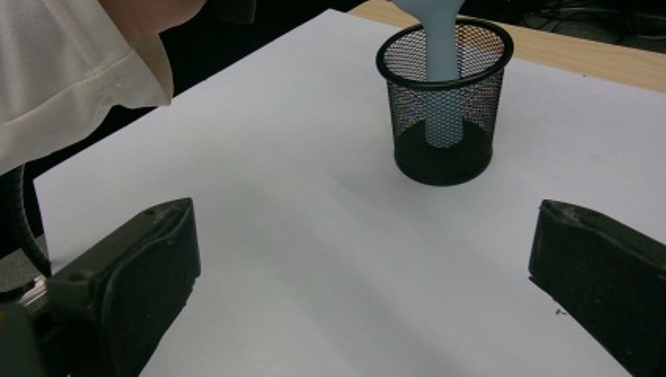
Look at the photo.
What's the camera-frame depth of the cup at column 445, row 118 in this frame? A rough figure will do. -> 23 centimeters, roughly.
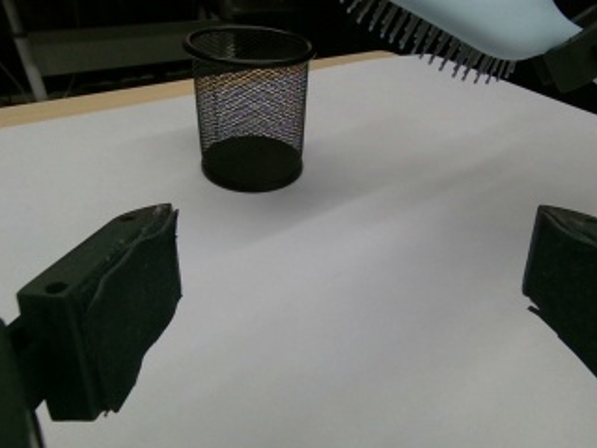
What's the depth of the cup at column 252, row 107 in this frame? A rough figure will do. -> 27 centimeters, roughly.
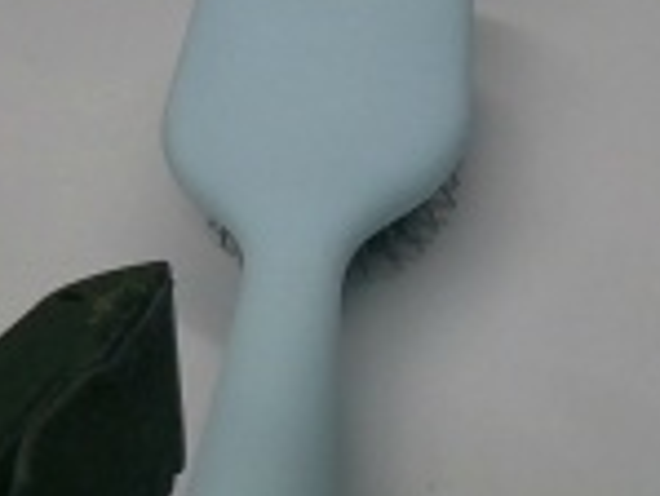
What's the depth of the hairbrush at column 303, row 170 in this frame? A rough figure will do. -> 20 centimeters, roughly.
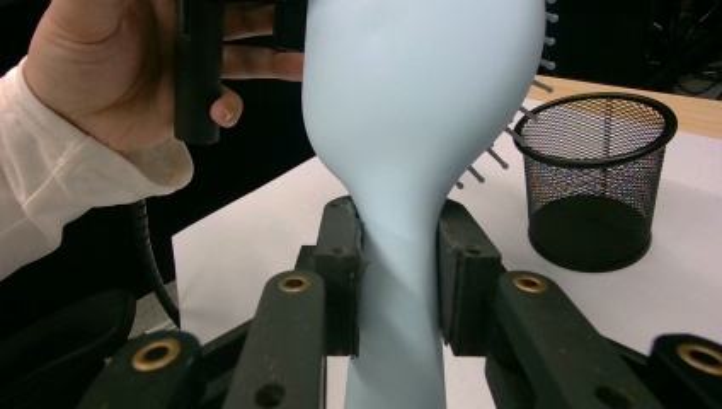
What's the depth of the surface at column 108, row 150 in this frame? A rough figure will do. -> 22 centimeters, roughly.
